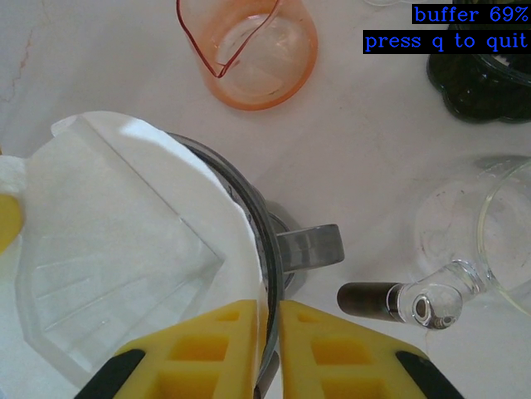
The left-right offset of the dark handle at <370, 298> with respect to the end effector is 6 cm to the right.
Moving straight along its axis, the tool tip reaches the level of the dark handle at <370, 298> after 7 cm.
